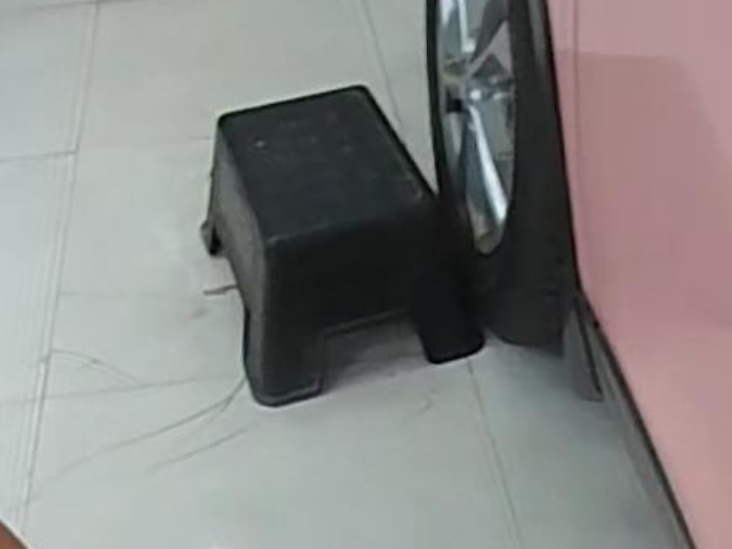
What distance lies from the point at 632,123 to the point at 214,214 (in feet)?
2.111

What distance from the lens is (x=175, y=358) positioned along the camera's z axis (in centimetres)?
147.8

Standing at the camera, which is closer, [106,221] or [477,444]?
[477,444]

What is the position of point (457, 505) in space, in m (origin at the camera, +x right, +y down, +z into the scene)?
(0.120, 0.302, 1.312)

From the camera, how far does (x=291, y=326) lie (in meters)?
1.462

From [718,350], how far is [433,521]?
23.48 inches

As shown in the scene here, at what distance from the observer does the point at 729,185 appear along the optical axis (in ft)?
4.765

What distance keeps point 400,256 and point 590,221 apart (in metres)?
0.452

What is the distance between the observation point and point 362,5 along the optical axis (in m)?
2.691

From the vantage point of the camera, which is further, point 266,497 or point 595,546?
point 266,497

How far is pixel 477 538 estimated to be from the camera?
1.281m

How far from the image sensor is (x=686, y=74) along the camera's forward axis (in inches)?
53.27

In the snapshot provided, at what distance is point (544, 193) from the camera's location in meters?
1.412

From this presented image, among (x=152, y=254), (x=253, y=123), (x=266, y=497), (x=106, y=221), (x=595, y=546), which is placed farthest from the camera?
(x=106, y=221)

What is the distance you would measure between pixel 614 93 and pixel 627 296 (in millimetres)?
391

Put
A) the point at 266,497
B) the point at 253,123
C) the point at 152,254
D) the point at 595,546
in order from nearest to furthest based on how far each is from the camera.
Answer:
the point at 595,546 < the point at 266,497 < the point at 253,123 < the point at 152,254

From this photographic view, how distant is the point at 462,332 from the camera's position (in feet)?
4.688

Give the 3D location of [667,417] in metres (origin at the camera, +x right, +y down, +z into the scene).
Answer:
(0.503, 0.239, 1.688)

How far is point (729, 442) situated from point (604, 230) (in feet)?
1.295

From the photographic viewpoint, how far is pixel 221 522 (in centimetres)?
135.1

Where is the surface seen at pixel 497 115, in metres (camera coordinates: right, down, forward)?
(0.177, -0.214, 1.343)

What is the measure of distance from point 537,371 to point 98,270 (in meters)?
0.809
